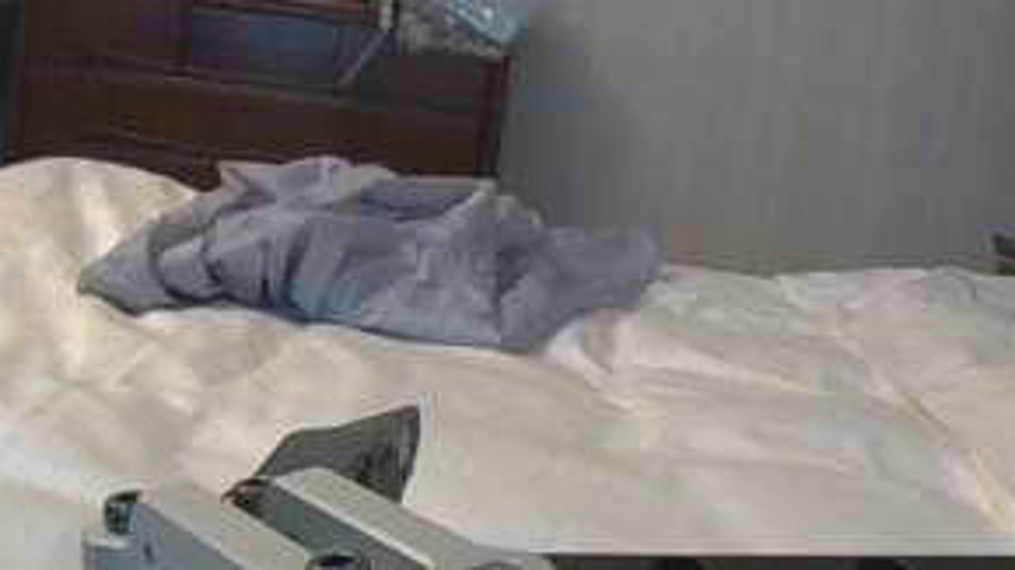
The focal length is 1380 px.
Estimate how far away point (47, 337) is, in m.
1.05
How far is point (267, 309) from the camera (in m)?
1.25
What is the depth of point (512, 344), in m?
1.25
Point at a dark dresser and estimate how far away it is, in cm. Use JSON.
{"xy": [187, 78], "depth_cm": 322.3}
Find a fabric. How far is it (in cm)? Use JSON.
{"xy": [442, 260], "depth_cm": 131.6}
